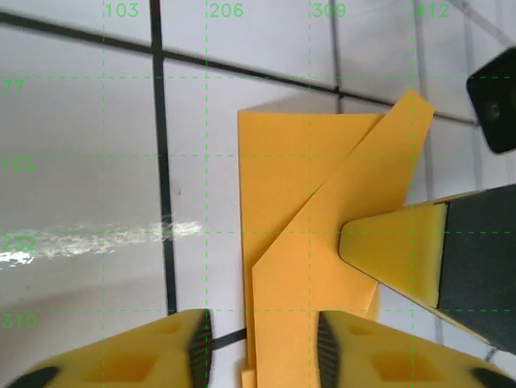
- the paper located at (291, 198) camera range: 15.5 cm
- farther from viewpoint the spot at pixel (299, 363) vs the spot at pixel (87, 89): the spot at pixel (299, 363)
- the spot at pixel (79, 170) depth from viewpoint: 10.5 cm
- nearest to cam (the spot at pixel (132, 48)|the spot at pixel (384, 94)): the spot at pixel (132, 48)
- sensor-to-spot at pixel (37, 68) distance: 9.9 cm
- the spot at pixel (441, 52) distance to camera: 28.2 cm
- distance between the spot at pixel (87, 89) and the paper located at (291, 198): 8.5 cm
